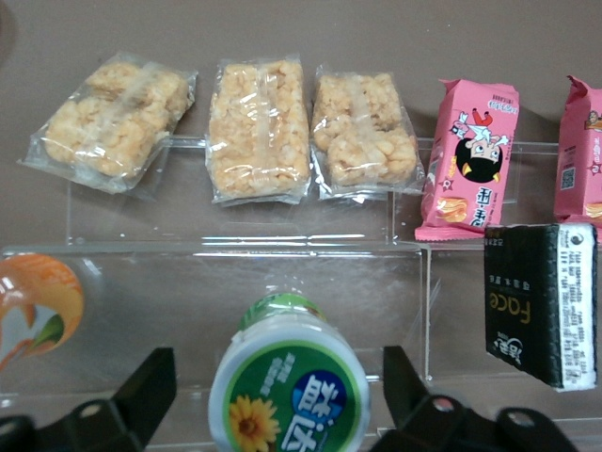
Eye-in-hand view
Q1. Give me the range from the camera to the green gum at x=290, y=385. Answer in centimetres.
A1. Roughly 11.9 centimetres.

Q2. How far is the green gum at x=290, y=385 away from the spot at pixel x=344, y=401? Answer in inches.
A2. Roughly 0.8 inches.

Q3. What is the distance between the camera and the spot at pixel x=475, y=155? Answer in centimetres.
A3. Roughly 24.1 centimetres.

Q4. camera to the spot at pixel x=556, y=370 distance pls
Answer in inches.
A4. Roughly 6.3 inches.

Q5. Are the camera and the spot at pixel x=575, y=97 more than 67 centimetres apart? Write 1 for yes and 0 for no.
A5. 0

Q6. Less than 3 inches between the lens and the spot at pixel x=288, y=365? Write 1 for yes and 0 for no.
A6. 0

